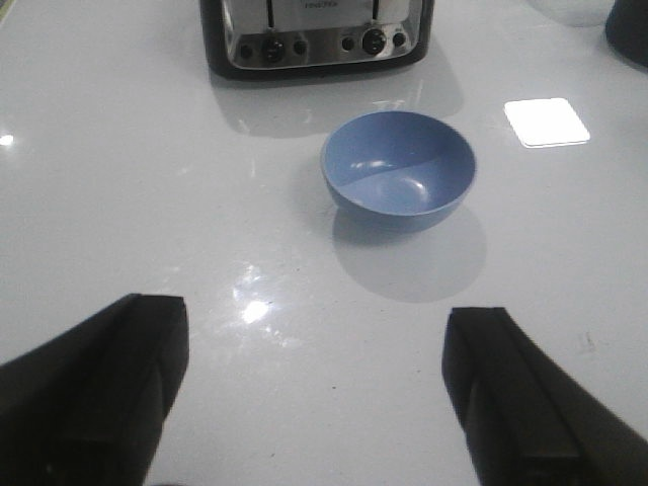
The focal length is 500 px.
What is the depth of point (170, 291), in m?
0.410
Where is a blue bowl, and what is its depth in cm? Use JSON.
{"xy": [397, 167], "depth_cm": 48.8}
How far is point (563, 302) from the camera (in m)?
0.402
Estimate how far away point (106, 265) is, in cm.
42.8
